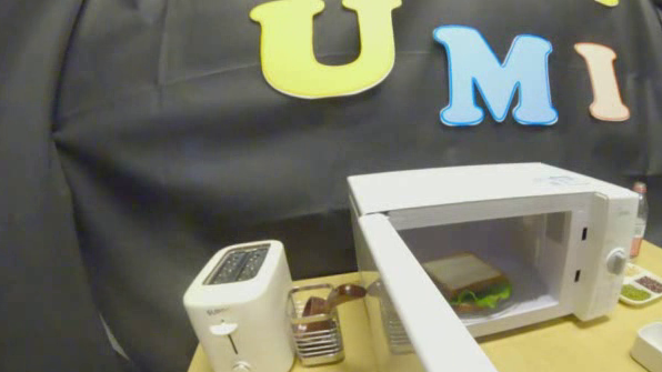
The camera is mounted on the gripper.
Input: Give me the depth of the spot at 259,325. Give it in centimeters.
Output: That's 44.4 cm.
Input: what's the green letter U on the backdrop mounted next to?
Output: The U is yellow, not green, and it's next to a blue M.
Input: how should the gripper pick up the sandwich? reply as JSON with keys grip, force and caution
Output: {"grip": "pinch opposite sides of the bread, keeping it level", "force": "light", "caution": "don't squash it or let the filling slip out"}
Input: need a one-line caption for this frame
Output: Kitchen appliances sit on a table in front of a black backdrop with colorful letters.
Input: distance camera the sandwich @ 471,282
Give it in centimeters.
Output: Around 54.5 cm.
